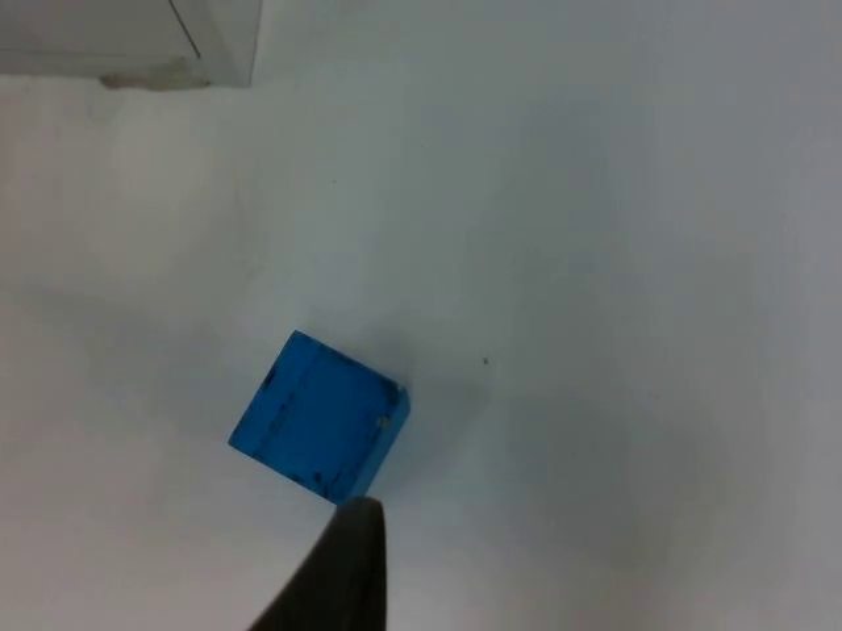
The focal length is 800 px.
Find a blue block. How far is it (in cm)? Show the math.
Location: (322, 420)
Edge pixels: (291, 477), (355, 361)
Apparent span = √((355 − 291)² + (477 − 361)²) = 132 px
Physical span ≈ 4.8 cm
Depth = focal length × physical span / apparent span = 800 × 4.8 / 132 = 29.1 cm
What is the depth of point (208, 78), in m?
0.377
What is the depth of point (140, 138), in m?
0.378
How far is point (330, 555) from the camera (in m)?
0.099
